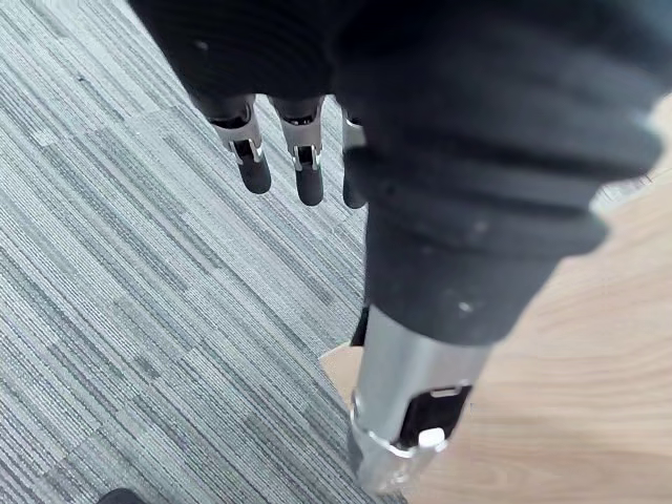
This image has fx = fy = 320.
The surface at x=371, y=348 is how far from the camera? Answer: I'd estimate 6 cm.
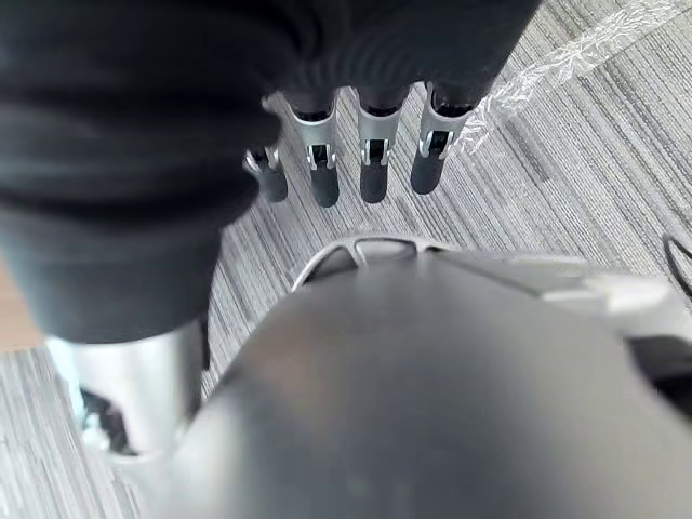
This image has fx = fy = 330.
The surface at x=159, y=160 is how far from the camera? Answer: I'd estimate 5 cm.
